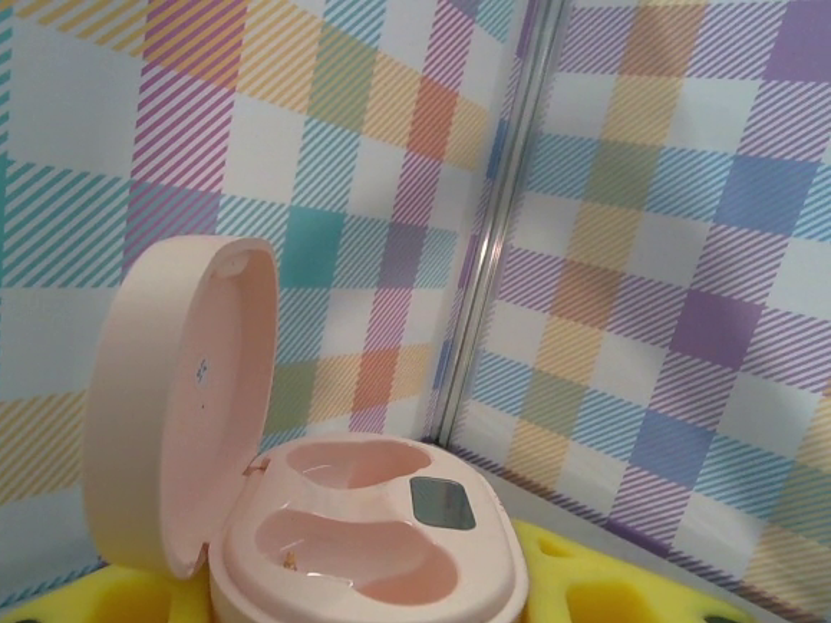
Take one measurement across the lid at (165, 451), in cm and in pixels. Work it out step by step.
Actual span ≈ 3.9 cm
Endpoints: (141, 568), (212, 237)
Span in the image = √((212 − 141)² + (568 − 237)²) = 339 px
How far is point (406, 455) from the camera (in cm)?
9.4
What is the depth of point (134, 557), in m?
0.061
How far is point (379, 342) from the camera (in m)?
0.784
